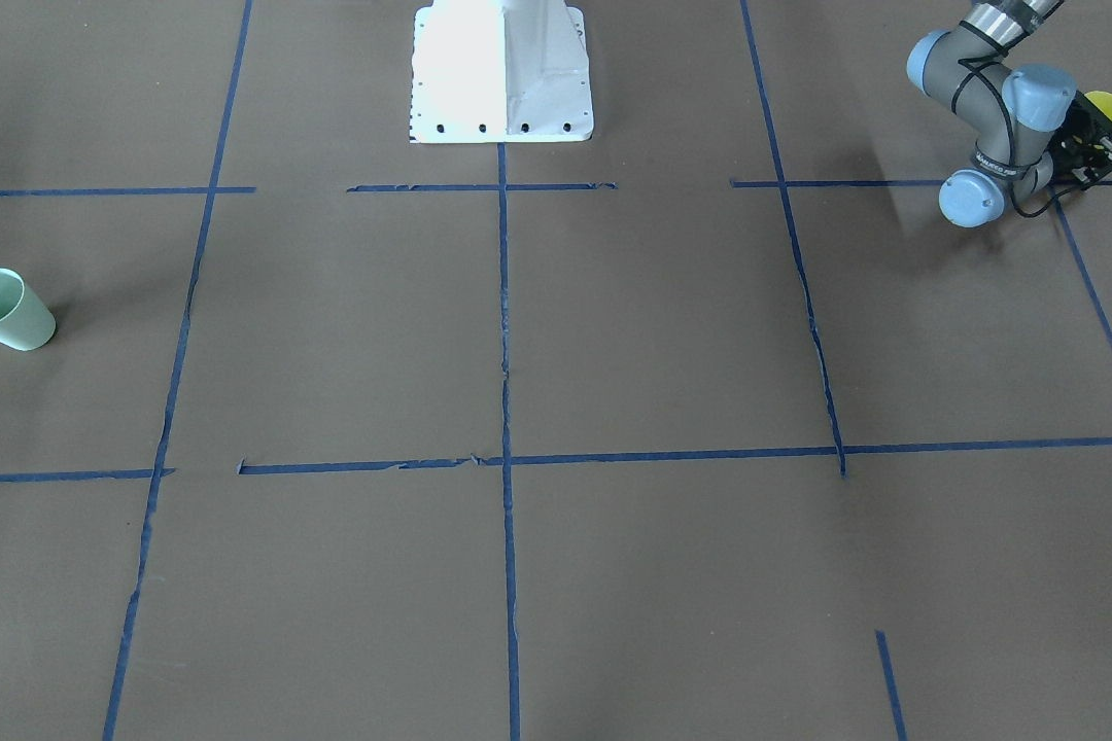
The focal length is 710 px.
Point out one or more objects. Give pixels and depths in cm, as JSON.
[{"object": "white mounting column", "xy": [484, 71], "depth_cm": 99.7}]
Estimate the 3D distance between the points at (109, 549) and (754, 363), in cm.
78.0
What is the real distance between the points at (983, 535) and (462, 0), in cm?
91.1
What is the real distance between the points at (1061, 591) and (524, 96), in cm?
92.9
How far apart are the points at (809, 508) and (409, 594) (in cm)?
46.6
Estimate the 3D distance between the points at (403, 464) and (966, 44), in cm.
87.7
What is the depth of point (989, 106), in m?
0.864
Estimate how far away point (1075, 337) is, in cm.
94.0
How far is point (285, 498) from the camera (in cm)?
81.0
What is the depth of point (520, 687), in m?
0.734
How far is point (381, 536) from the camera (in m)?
0.791
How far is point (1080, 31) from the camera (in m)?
1.189
